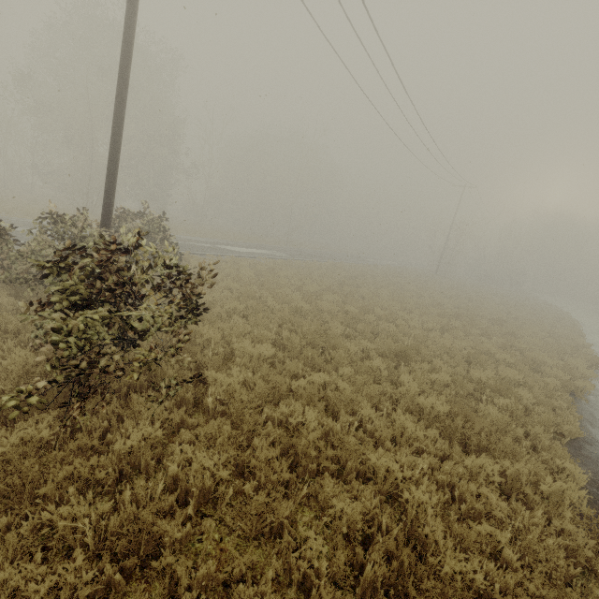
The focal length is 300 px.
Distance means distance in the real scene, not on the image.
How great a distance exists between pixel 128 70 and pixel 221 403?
8208 millimetres

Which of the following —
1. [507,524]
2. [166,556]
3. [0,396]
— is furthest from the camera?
[0,396]

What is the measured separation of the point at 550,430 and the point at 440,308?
1165 centimetres

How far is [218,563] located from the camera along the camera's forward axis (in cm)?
324

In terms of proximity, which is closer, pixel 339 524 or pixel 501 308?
pixel 339 524

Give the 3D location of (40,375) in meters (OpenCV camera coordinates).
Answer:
(-4.25, 1.25, 4.91)

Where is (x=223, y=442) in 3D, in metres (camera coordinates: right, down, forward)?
(-1.07, 2.01, 4.21)

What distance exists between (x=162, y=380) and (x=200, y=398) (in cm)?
80

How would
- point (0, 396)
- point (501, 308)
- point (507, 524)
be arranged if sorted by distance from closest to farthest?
point (507, 524) < point (0, 396) < point (501, 308)

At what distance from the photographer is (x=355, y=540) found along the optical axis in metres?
3.64

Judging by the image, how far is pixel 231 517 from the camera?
11.4ft

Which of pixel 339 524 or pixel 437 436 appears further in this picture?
pixel 437 436

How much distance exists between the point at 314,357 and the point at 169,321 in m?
3.89

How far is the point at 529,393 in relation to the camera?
28.1ft

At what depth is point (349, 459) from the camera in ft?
15.8

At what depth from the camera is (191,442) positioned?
4.61 meters

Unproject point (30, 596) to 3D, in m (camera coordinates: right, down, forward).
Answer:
(-2.28, 2.52, 2.54)

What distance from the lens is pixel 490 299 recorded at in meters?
27.9

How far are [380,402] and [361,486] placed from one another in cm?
297

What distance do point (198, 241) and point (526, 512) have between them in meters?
23.2

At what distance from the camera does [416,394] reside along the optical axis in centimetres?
699

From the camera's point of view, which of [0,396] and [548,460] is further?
[548,460]
